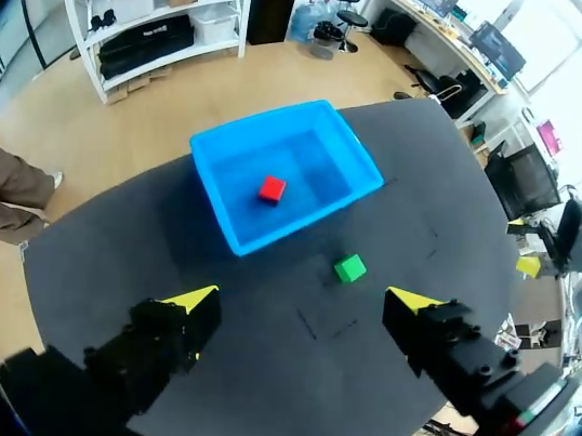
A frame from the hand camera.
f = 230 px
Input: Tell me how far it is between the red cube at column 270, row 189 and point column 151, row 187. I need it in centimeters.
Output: about 19 centimeters
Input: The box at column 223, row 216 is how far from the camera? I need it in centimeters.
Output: about 24 centimeters
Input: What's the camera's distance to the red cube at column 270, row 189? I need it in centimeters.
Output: about 31 centimeters
